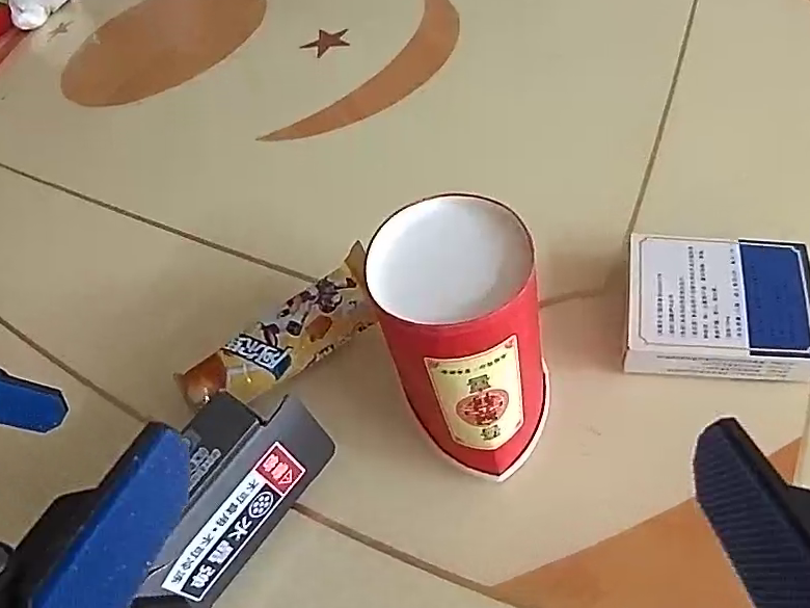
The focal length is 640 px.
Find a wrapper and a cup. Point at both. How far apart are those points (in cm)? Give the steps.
Wrapper: pixel (282, 347), depth ≈ 25.6 cm
Cup: pixel (469, 337), depth ≈ 18.0 cm
Difference across the image ≈ 7.5 cm
Depth difference = 25.6 − 18.0 = 7.6 cm
Total distance = √(difference across the image² + depth difference²) = √(7.5² + 7.6²) = 10.7 cm
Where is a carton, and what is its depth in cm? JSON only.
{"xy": [251, 493], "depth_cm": 20.7}
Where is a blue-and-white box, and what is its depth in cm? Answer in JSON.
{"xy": [724, 311], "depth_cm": 24.1}
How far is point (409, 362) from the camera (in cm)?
19.7
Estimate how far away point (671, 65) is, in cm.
38.0
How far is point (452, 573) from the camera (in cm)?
21.1
